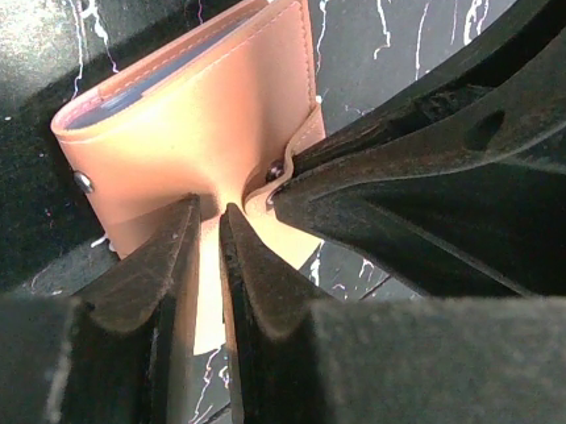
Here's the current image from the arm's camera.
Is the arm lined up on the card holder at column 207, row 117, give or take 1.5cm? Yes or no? no
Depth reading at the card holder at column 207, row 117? 13.4cm
